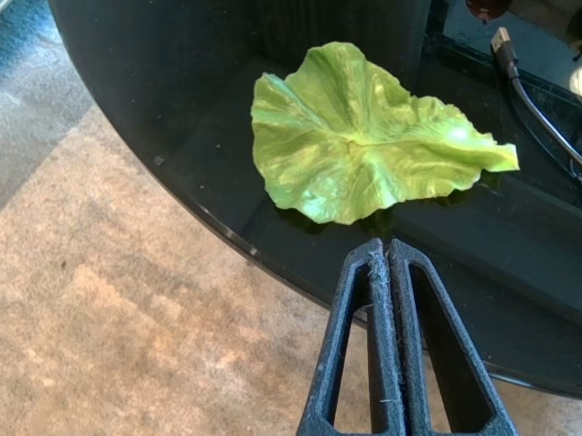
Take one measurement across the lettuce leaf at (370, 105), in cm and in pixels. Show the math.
Actual size ≈ 10.2 cm
Endpoints: (352, 43), (399, 204)
Size in pixels = sqrt((399 - 352)^2 + (204 - 43)^2) = 168 px
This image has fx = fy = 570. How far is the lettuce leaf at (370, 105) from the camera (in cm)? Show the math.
Depth = focal length * actual size / size in pixels = 570 * 10.2 / 168 = 34.6 cm
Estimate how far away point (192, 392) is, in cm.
73.8
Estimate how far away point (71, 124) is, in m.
0.886
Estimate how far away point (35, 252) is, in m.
0.813
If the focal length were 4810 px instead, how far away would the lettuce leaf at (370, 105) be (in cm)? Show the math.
Depth = focal length * actual size / size in pixels = 4810 * 10.2 / 168 = 292.0 cm
